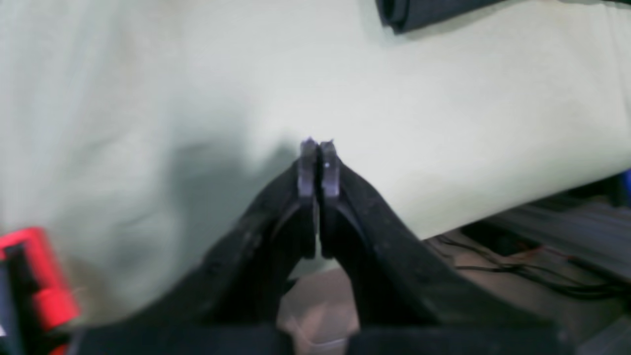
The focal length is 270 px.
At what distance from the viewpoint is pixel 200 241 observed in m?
0.163

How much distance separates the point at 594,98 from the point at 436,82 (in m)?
0.122

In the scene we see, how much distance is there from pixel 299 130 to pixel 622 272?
0.401 metres

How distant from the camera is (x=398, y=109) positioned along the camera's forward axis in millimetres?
167

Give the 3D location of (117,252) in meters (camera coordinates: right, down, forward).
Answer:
(-0.120, 0.043, 0.158)

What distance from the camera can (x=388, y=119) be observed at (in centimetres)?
16.7

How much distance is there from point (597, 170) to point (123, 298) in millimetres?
341

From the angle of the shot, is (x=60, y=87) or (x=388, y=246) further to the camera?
(x=60, y=87)

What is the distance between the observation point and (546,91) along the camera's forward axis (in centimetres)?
17.9

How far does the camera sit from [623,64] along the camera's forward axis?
0.185m

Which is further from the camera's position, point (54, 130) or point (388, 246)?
point (54, 130)

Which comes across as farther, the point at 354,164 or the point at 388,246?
the point at 354,164

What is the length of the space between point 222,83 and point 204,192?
6.4 centimetres

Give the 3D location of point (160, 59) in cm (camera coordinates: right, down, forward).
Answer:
(-8.8, -6.7, 14.7)

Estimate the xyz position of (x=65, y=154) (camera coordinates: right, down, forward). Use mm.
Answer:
(-143, -15, 147)

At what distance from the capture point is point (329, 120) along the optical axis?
163mm

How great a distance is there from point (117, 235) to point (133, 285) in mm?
32

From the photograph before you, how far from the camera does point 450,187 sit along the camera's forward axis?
7.01 inches

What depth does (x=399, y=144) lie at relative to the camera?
170 mm

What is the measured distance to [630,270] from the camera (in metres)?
0.288

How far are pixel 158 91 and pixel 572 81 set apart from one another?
0.871 feet
